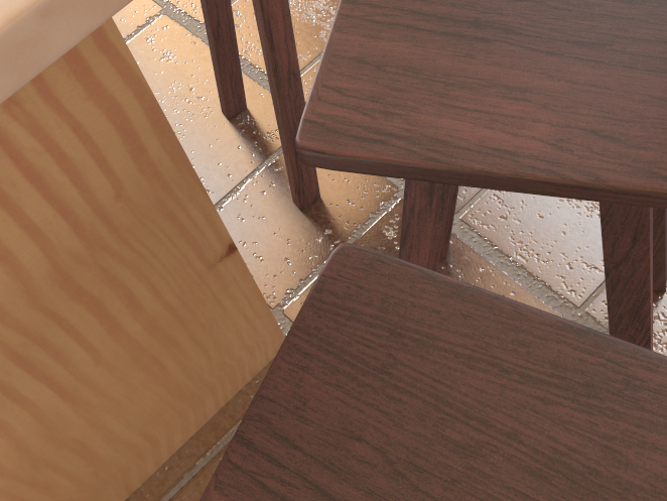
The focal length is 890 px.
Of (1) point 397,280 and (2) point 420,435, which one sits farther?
(1) point 397,280

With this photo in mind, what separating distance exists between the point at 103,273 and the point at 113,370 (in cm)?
22

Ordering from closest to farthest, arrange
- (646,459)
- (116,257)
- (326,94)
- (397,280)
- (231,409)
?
(646,459)
(397,280)
(326,94)
(116,257)
(231,409)

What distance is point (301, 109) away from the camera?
5.35ft

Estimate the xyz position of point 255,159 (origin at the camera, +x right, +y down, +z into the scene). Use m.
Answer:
(-0.17, -0.20, 1.92)

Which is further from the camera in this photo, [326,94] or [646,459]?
[326,94]

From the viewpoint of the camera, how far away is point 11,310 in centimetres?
109

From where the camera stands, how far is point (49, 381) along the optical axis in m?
1.24

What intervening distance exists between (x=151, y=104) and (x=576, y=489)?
0.64 meters

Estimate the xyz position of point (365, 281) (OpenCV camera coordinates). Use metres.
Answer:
(0.03, 0.03, 0.78)

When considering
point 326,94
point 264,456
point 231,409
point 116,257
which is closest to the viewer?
point 264,456

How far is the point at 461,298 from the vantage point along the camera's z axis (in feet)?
2.49

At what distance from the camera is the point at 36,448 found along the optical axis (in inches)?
51.7

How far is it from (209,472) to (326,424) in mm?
949

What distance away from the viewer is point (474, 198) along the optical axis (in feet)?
5.86

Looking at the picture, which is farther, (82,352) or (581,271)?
(581,271)

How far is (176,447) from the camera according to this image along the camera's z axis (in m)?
1.63

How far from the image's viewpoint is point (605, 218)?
97 centimetres

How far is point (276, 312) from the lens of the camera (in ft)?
5.71

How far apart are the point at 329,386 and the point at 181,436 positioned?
3.12 ft

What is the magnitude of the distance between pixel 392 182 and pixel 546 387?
1152mm

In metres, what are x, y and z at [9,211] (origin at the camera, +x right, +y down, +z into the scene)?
(-0.36, -0.04, 0.99)

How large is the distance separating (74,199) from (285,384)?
44 cm
